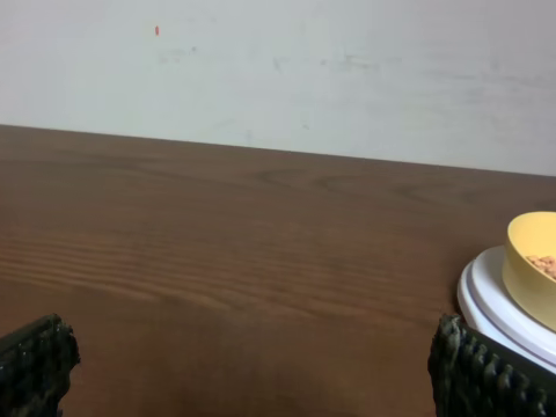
Query: How far from the camera would you say pixel column 505, row 66 is, in cm? Just the number.
Result: 54.3
Query: Compared with pixel column 16, row 203, is pixel column 221, row 277 closer to the camera? (Y/N)
Result: Y
Query: At what distance from the camera does pixel column 468, row 277 appear, in cm? Just the number.
Result: 33.9
